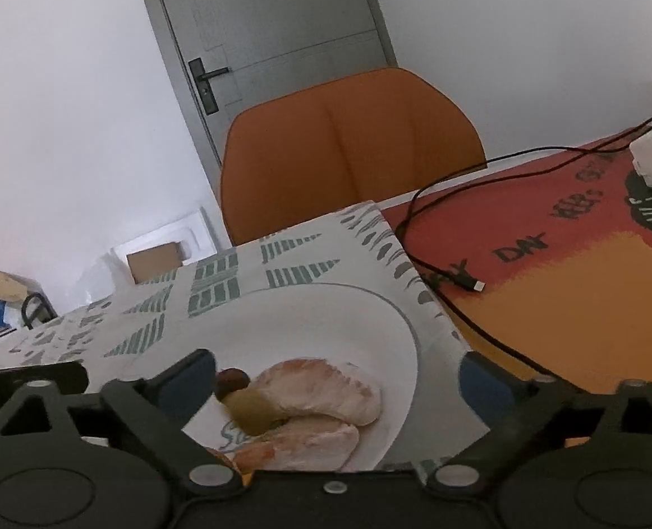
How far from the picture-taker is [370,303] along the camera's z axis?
256mm

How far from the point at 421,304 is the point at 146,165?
159.5cm

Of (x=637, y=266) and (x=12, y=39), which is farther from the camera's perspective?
(x=12, y=39)

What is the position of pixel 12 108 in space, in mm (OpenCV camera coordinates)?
(-1382, -673, 1360)

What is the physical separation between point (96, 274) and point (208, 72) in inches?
36.73

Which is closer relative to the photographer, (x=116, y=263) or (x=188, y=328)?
(x=188, y=328)

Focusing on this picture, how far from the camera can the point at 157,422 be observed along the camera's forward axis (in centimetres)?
7.2

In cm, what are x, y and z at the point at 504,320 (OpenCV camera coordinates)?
(11.8, 3.8, 26.0)

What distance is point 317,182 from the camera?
29.52 inches

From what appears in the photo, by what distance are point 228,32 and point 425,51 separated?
0.761m

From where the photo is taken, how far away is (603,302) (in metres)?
0.236

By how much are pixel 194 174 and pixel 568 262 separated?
1.567m

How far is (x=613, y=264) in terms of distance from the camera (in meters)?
0.264

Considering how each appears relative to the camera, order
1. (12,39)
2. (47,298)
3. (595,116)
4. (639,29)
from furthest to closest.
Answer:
(47,298) > (12,39) > (595,116) > (639,29)

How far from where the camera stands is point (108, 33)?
1.338 metres

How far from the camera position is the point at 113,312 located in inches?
18.55

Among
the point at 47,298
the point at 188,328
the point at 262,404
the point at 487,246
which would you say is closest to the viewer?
the point at 262,404

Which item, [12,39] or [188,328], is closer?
[188,328]

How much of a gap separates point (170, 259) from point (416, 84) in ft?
4.289

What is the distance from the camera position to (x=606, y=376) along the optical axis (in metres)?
0.187

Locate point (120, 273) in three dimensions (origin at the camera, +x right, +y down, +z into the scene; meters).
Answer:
(-0.873, 0.040, 1.635)

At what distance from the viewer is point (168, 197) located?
1.646 metres

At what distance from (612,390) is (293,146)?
66.4cm
